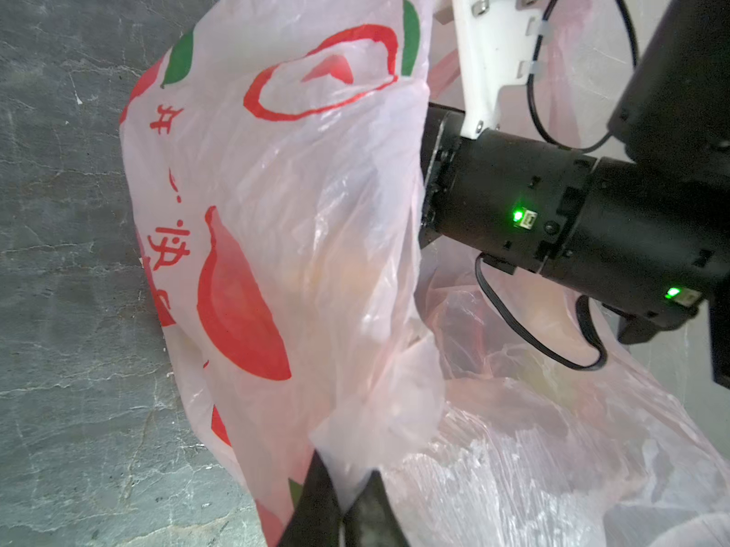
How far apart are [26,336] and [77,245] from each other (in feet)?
0.167

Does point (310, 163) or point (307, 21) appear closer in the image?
point (310, 163)

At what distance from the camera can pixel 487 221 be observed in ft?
0.481

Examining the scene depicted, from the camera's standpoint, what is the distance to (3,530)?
0.134 meters

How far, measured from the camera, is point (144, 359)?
177 mm

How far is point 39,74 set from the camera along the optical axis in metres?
0.170

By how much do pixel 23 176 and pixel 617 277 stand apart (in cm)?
30.3

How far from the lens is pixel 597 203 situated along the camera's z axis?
12.9 centimetres

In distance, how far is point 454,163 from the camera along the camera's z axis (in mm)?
147

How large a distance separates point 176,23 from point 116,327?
22.4 cm

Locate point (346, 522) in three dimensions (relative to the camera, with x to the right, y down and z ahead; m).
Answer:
(-0.004, 0.047, 0.063)

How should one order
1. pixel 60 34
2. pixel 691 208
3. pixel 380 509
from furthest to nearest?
1. pixel 60 34
2. pixel 691 208
3. pixel 380 509

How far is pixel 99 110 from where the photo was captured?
18.5 centimetres

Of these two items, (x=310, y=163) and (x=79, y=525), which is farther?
(x=79, y=525)

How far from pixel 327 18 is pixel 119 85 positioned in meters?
0.191

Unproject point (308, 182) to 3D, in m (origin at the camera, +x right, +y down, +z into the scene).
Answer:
(-0.014, -0.021, 0.074)

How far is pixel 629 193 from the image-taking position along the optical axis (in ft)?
0.413

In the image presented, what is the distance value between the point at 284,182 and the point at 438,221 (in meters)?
0.104

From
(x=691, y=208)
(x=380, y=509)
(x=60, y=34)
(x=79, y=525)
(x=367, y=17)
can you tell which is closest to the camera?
(x=380, y=509)

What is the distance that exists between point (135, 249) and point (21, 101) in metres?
0.101

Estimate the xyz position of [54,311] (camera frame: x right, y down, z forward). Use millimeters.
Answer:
(-172, 20, 157)

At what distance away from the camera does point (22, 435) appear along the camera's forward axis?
14.2 cm
